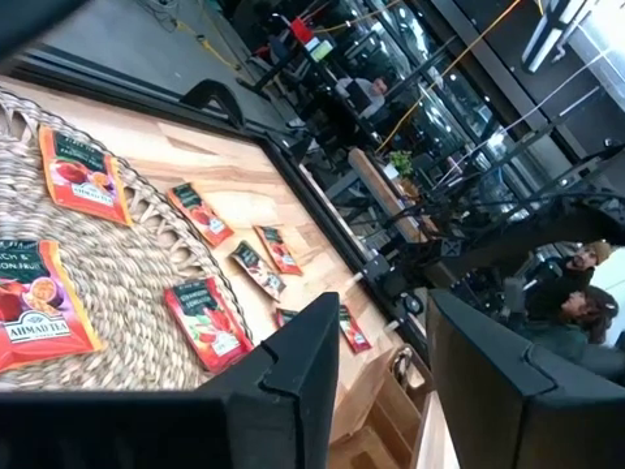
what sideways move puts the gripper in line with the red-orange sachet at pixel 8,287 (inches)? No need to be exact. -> 7 inches left
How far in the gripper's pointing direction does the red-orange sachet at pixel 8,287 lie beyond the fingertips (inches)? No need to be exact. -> 4 inches
